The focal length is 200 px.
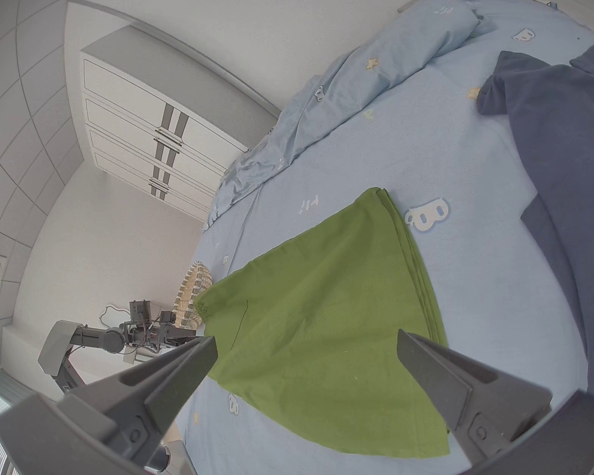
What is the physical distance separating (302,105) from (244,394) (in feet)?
2.372

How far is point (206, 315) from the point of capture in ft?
1.331

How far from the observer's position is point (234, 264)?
1.809ft

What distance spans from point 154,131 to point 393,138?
1.704m

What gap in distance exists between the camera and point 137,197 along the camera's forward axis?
2130 millimetres

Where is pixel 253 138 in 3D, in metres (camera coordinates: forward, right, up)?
(1.321, -0.320, 0.723)

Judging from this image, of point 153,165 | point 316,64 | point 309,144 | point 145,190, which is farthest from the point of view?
point 145,190

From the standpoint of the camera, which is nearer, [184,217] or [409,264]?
[409,264]

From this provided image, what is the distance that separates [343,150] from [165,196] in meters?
2.425

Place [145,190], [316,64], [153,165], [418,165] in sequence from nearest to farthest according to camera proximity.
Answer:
1. [418,165]
2. [316,64]
3. [153,165]
4. [145,190]

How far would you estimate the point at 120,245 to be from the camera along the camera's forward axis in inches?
84.60

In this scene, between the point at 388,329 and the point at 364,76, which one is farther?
the point at 364,76

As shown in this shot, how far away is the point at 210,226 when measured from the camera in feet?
4.042

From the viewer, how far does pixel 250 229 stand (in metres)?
0.578

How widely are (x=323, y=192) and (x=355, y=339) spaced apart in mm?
266

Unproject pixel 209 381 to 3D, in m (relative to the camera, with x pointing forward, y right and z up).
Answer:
(0.382, -0.216, -0.348)

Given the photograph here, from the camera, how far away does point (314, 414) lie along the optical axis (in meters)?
0.147

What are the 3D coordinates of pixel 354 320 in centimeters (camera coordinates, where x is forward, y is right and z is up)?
(18.7, 5.9, -8.5)

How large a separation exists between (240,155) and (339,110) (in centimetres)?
110.5

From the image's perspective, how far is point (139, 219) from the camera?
2.233m

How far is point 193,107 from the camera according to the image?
105.8 centimetres

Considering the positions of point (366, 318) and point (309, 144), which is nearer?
point (366, 318)

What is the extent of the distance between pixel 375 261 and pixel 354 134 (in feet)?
0.964
